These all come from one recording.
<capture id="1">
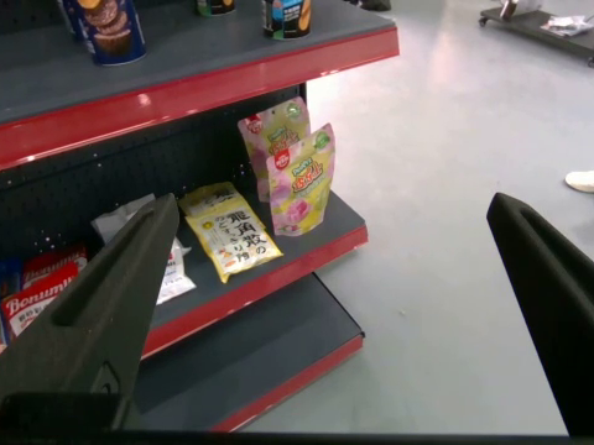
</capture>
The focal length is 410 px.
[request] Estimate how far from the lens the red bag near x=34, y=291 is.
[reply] 28.6 in.
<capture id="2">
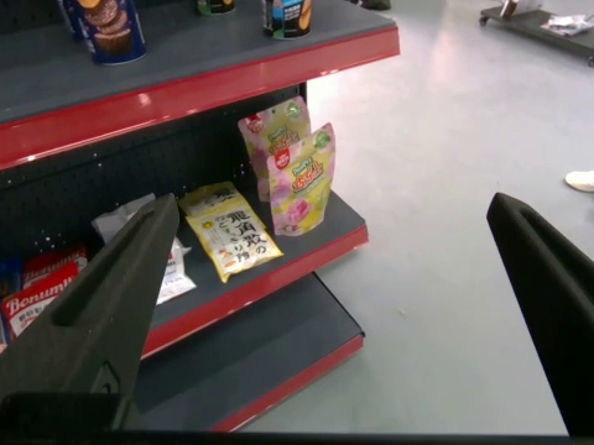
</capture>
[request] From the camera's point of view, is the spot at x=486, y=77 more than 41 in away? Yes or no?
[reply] Yes.
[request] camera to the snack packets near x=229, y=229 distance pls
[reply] 32.9 in.
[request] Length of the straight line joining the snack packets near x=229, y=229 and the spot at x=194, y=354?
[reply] 18.1 in.
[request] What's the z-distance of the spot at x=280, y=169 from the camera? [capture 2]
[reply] 28.4 in.
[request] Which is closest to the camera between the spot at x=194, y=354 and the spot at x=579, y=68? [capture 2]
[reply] The spot at x=194, y=354.
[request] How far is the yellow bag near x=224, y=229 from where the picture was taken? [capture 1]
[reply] 32.9 in.
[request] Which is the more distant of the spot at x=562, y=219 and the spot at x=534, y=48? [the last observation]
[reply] The spot at x=534, y=48.
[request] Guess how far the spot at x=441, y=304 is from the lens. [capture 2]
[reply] 51.5 in.
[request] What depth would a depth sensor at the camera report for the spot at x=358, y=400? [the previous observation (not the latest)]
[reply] 43.7 in.
